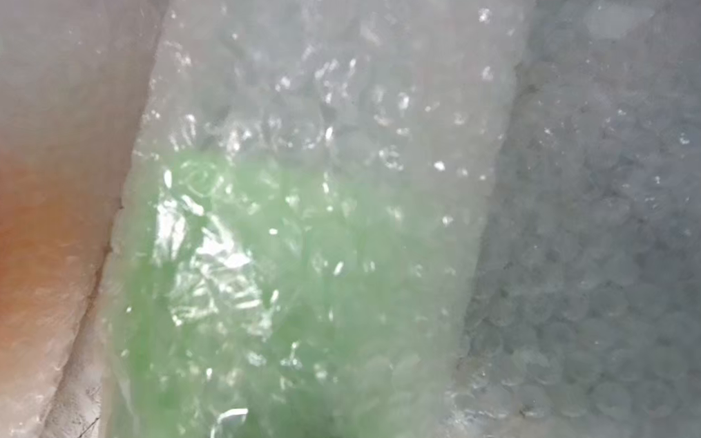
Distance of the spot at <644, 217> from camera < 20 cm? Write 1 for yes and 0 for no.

1

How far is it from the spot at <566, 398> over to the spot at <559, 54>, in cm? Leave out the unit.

10.6

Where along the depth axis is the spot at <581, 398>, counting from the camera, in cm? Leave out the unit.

16.3

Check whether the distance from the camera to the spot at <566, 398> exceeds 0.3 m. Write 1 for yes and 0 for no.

0

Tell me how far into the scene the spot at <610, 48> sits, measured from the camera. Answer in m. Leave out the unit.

0.174

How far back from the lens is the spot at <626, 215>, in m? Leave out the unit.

0.168

